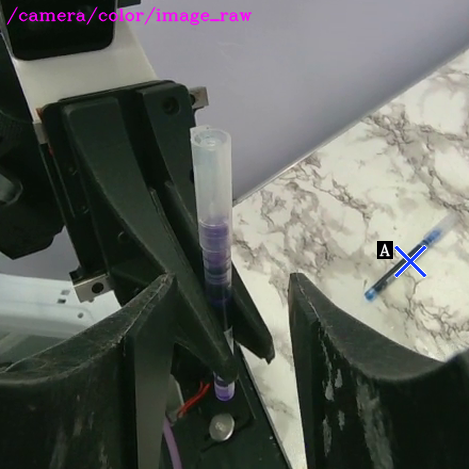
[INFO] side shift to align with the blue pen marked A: Right by 19.1 centimetres
